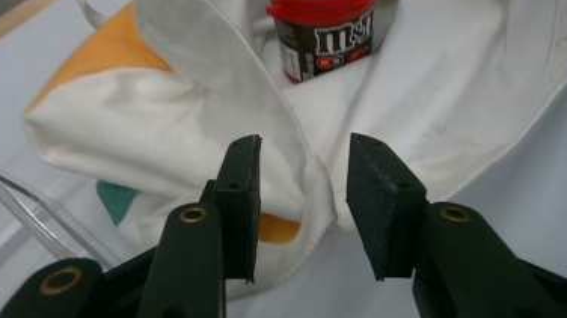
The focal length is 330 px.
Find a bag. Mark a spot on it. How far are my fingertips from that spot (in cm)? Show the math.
Where the fingertips would meet: at (301, 161), depth ≈ 11.2 cm
Bag: at (172, 86), depth ≈ 16.3 cm
Forward = object depth − fingertip depth = 16.3 − 11.2 = 5.1 cm
Right of the fingertips ≈ -6.0 cm
Down from the fingertips ≈ -3.5 cm
Distance = √(forward² + right² + down²) = √(5.1² + (-6.0)² + (-3.5)²) = 8.6 cm
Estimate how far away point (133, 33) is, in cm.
18.6
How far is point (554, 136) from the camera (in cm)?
18.3
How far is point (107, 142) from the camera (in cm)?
14.7
